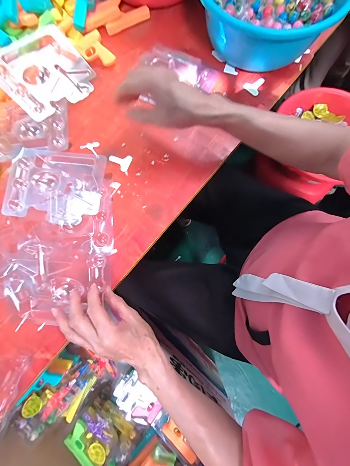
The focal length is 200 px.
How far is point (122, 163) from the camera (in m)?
0.40
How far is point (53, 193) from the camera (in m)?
0.37
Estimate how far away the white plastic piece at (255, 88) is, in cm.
43.0
